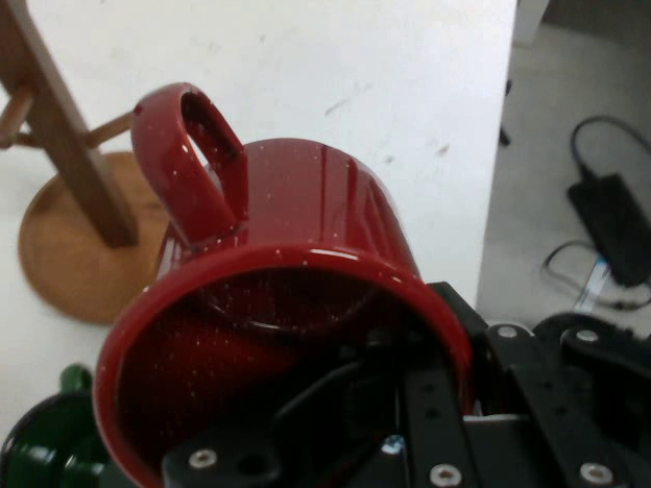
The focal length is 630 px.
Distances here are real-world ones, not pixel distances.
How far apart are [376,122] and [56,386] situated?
0.324 meters

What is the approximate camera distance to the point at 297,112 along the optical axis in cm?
54.6

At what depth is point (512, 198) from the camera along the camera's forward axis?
119.7cm

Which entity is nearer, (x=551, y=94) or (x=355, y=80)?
(x=355, y=80)

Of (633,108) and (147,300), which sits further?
(633,108)

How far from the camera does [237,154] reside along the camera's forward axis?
0.192m

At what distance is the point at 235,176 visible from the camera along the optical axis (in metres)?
0.177

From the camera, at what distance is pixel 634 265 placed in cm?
112.9

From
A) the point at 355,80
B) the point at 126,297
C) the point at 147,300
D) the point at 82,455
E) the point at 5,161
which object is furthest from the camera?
the point at 355,80

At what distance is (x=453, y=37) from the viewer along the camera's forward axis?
587 mm

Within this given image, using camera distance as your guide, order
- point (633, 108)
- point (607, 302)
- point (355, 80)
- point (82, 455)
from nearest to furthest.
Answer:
point (82, 455) < point (355, 80) < point (607, 302) < point (633, 108)

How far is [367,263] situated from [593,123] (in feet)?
4.066

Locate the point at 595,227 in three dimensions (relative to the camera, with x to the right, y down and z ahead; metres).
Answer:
(0.492, -0.030, 1.161)

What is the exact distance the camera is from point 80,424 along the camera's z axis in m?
0.400

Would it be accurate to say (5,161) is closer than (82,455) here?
No

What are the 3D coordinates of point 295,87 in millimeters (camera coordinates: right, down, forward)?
(-26, -139, 557)

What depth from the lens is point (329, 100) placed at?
21.74 inches

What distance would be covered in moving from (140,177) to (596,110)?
1029 millimetres

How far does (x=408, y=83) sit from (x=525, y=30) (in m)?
0.822

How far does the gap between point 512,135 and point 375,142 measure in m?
0.780

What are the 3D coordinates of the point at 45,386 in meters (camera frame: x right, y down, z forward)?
(-0.195, 0.099, 0.443)

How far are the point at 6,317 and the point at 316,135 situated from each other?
27.7 centimetres

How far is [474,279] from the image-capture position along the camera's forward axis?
0.487 metres
